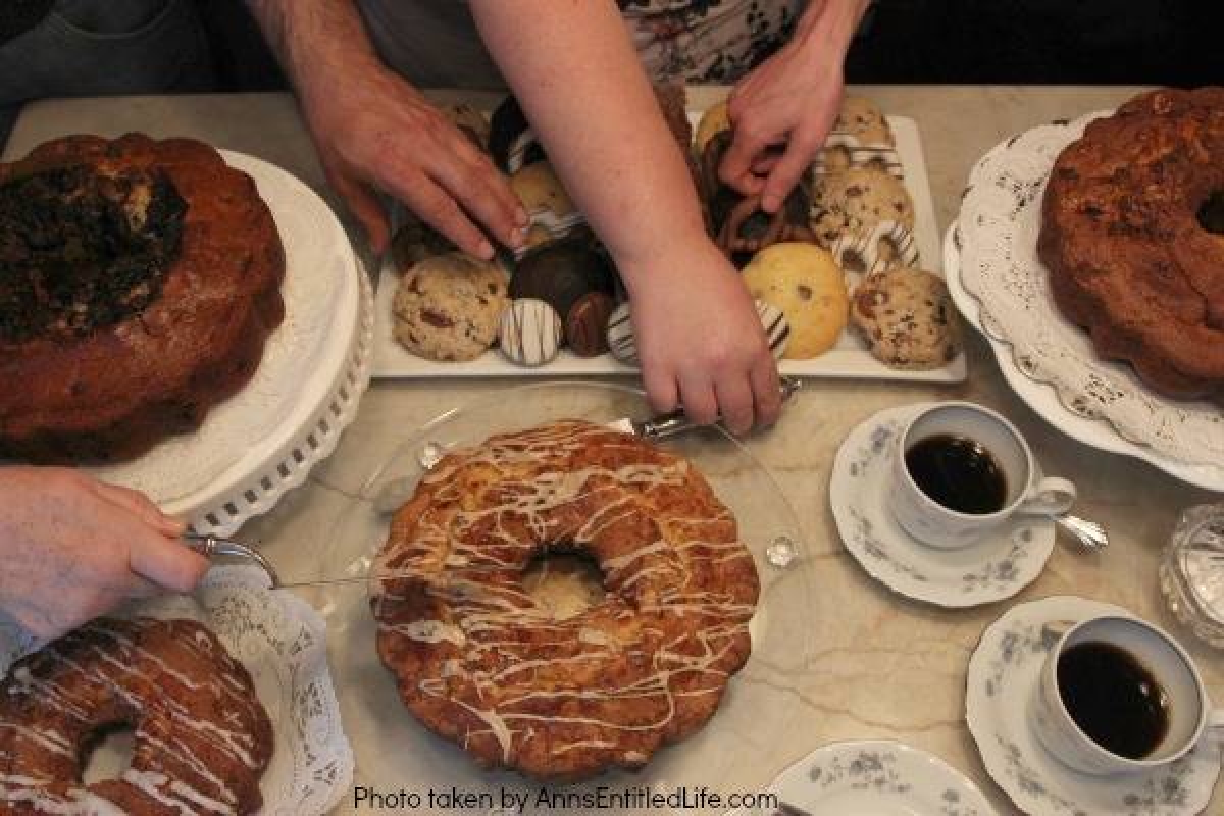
Operator: The white rectangular platter at (606, 364) or the round pastry at (592, 649): which one is farther away from the camera?
A. the white rectangular platter
B. the round pastry
Robot: A
Operator: What's the z-distance of point (231, 425) from the camera?
A. 102 cm
B. 34 cm
C. 59 cm
Robot: A
Operator: Is it more than 50 cm from the camera to the white coffee cup at (1102, 706)?
A. No
B. Yes
Robot: B
Operator: the depth at the serving knife?
A. 155 cm
B. 98 cm
Robot: B
Operator: Is the saucer at (908, 551) out past 200 cm from the camera?
A. No
B. Yes
Robot: A
Operator: Please give distance of the white rectangular platter at (606, 364) from the saucer at (908, 551).
A. 12 cm
B. 25 cm
C. 5 cm
Robot: B
